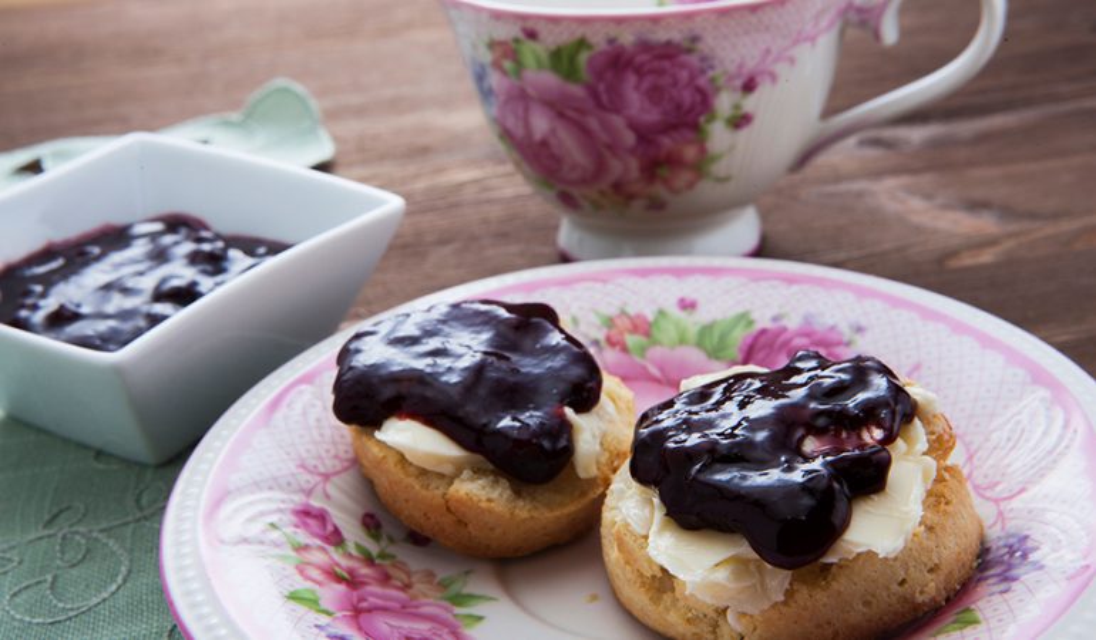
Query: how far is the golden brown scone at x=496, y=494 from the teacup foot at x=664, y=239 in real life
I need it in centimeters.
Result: 12.0 cm.
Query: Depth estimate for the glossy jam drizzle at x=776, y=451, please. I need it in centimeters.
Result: 33.1 cm.
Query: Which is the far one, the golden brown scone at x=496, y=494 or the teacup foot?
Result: The teacup foot.
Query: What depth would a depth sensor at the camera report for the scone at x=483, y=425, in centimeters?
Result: 35.9 cm.
